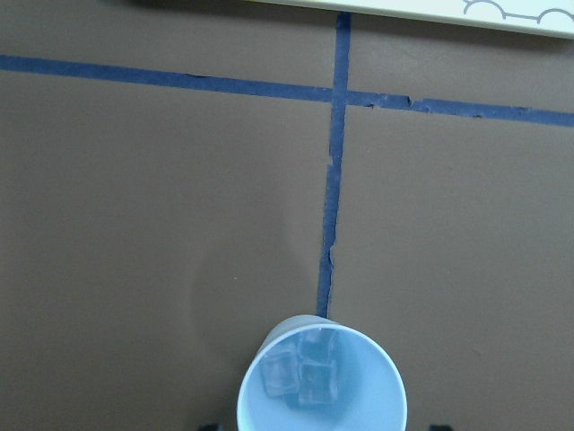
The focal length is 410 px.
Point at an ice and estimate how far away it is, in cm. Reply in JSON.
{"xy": [280, 364], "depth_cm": 26.0}
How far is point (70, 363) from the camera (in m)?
0.26
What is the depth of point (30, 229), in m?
0.26
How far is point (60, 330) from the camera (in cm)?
25.9
